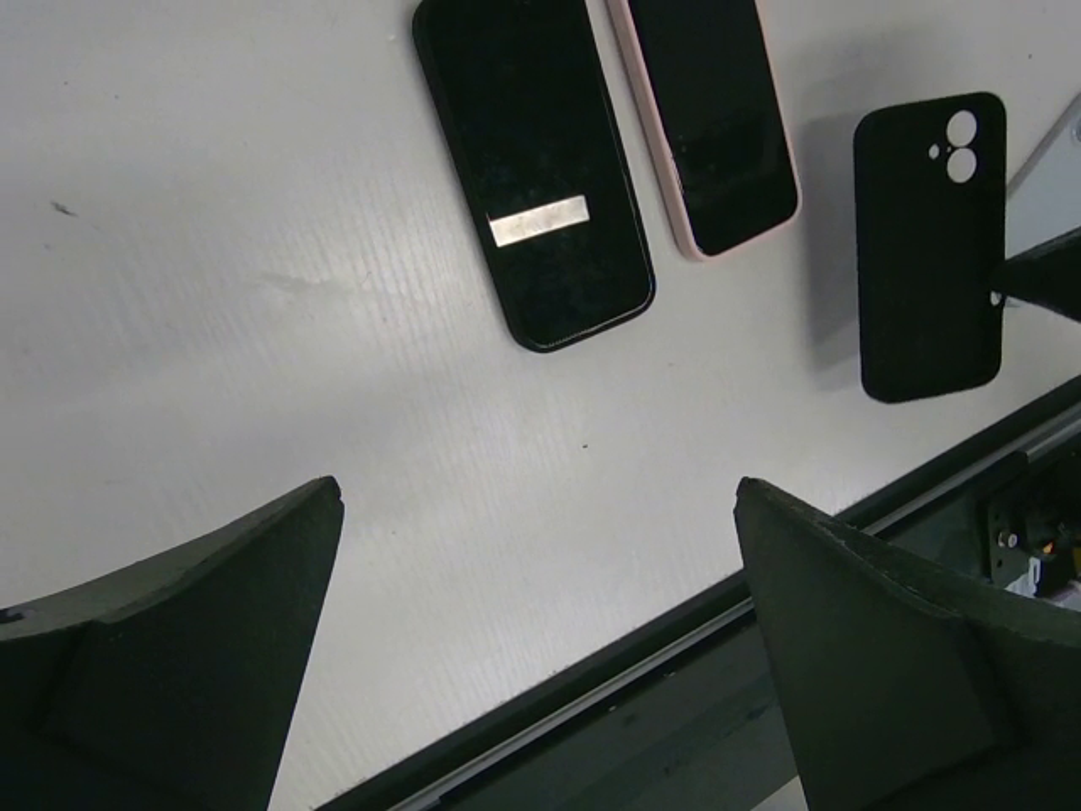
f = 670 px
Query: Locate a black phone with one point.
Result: [532, 169]
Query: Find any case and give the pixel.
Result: [929, 245]
